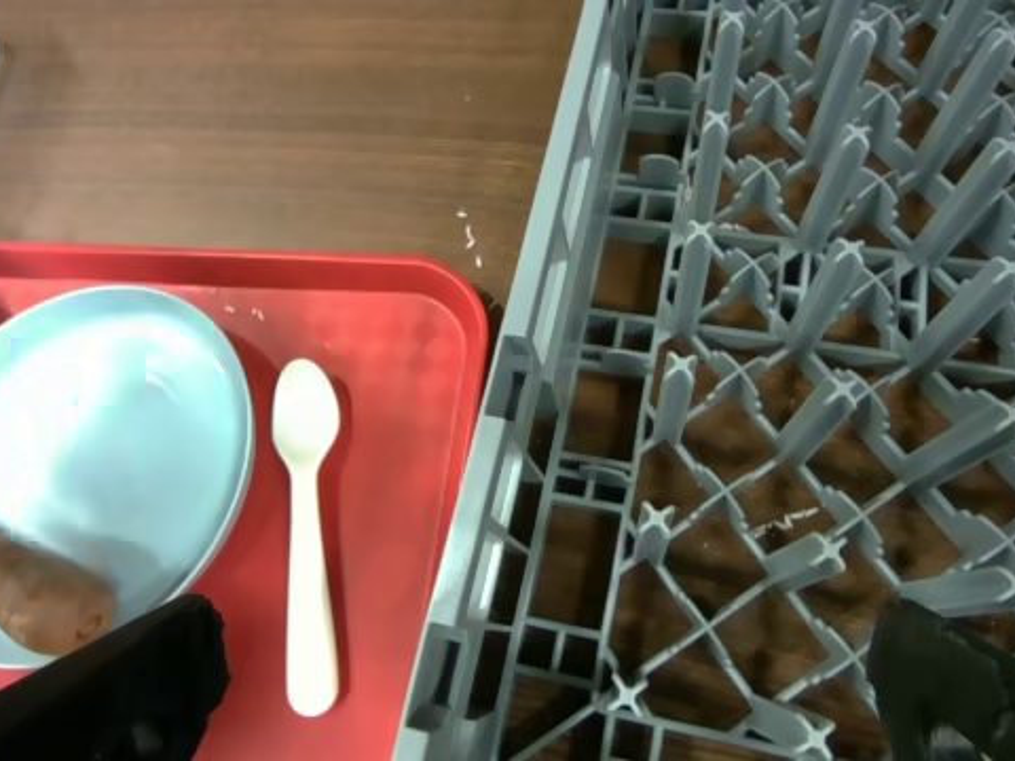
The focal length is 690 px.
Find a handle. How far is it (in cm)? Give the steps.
Pixel: (314, 677)
Endpoints: (311, 472), (311, 715)
Size in the image = 715 - 472 = 243 px
Physical size ~ 10.3 cm
Distance = focal length * physical size / size in the image = 690 * 10.3 / 243 = 29.2 cm
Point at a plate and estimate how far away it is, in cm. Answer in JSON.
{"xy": [79, 440], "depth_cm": 34.7}
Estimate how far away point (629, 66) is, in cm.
37.9
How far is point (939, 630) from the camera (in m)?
0.08
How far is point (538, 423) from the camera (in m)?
0.30
